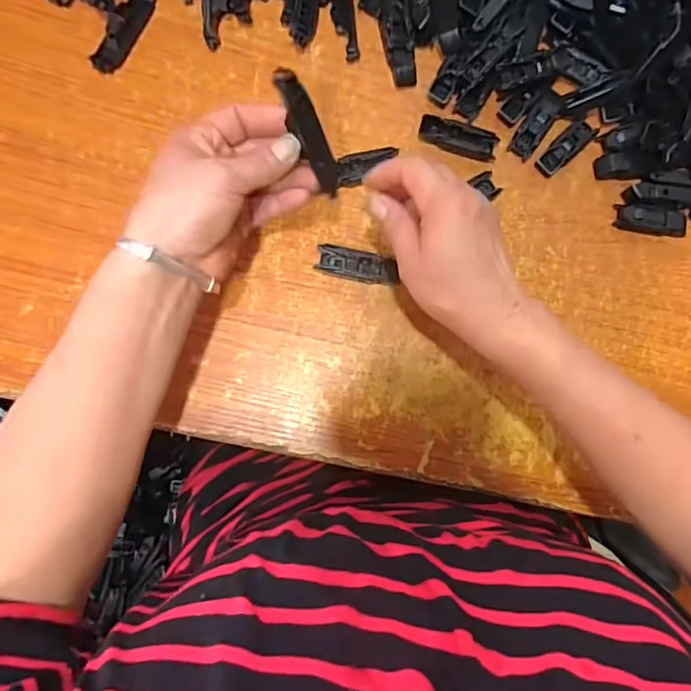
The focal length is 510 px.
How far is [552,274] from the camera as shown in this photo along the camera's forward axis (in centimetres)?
41.7

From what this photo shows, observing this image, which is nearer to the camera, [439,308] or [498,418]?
[439,308]

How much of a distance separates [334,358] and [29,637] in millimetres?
238

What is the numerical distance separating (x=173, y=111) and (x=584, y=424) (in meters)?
0.383

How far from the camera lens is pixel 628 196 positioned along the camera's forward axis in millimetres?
420

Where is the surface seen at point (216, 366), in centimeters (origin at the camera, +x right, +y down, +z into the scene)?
(-9.4, 1.6, 39.9)

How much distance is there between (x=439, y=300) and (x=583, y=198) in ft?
0.713

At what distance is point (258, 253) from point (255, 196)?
2.03 inches

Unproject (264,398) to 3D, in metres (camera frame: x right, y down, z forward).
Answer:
(-0.059, 0.040, 0.395)

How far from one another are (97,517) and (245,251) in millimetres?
211

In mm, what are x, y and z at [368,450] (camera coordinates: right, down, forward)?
(20, 81, 394)

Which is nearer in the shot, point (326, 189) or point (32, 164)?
point (326, 189)

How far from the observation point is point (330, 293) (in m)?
0.409

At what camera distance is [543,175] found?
424 mm

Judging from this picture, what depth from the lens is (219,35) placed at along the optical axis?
0.427 m

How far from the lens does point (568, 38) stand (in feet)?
1.393

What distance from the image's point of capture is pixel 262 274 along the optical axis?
0.408 metres

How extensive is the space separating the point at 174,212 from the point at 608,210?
0.353 metres

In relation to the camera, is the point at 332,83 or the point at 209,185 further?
the point at 332,83

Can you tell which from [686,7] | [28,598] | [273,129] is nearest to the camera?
[28,598]

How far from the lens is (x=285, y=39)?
433mm

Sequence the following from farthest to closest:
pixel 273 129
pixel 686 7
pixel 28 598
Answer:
pixel 686 7 > pixel 273 129 > pixel 28 598

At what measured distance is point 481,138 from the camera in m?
0.416
